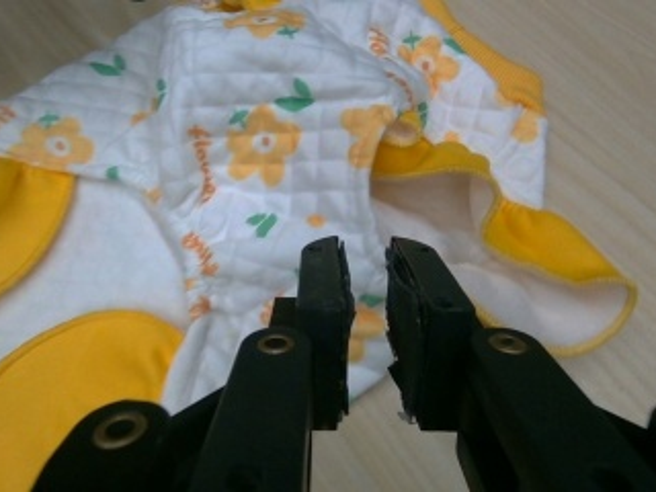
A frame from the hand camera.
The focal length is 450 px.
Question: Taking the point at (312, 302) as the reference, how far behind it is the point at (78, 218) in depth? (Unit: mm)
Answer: The point at (78, 218) sits 105 mm further back.

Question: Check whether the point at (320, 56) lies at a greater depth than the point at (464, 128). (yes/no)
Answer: no

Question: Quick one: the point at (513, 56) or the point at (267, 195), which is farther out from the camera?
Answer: The point at (513, 56) is further.

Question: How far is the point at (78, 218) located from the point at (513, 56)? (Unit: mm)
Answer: My estimate is 216 mm.

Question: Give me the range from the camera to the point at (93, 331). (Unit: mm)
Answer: About 159 mm.

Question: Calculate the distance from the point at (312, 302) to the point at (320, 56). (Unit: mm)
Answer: Straight line: 112 mm.

